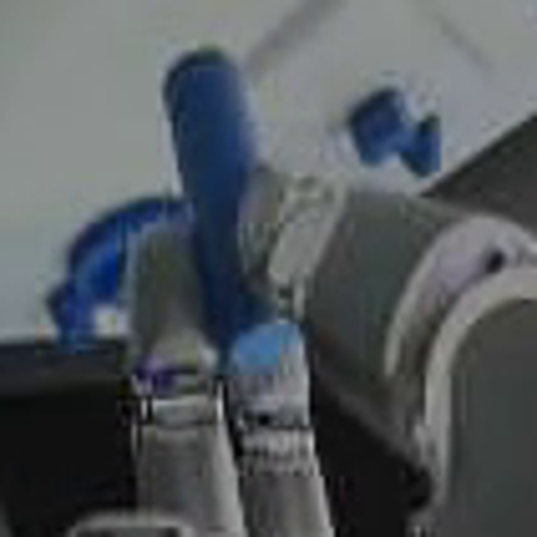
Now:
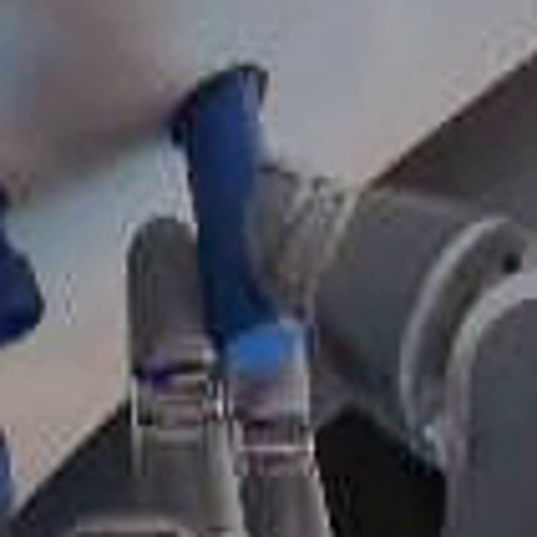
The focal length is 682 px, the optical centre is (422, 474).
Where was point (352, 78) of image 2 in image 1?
out of view
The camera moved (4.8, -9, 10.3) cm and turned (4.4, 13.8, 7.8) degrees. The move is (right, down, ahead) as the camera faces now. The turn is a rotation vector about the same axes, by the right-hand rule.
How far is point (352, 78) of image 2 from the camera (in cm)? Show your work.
In image 1: out of view, so can't triangulate
Depth ≈ 15.9 cm
